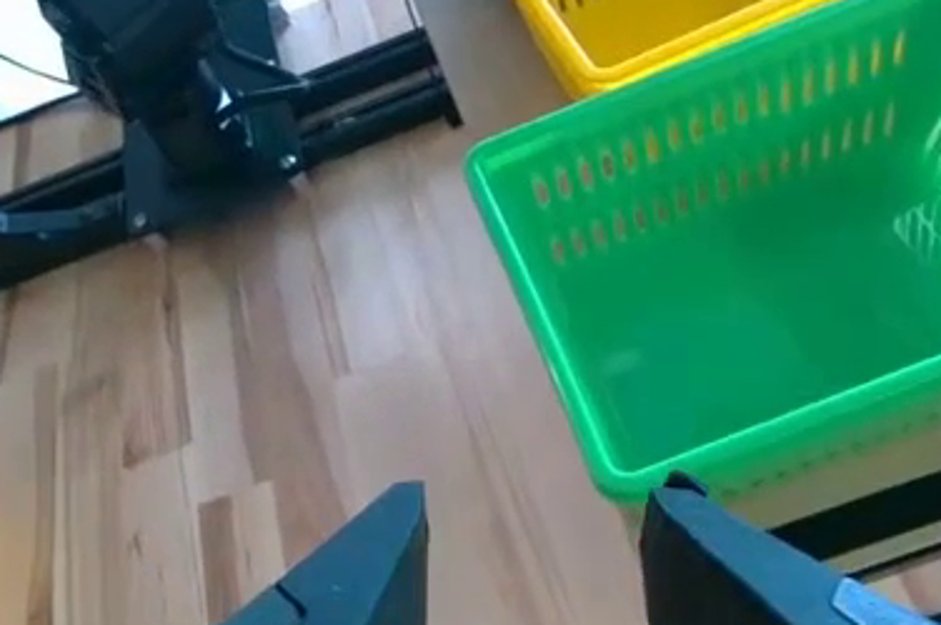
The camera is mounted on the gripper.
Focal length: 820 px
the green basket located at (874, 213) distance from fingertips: 193 millimetres
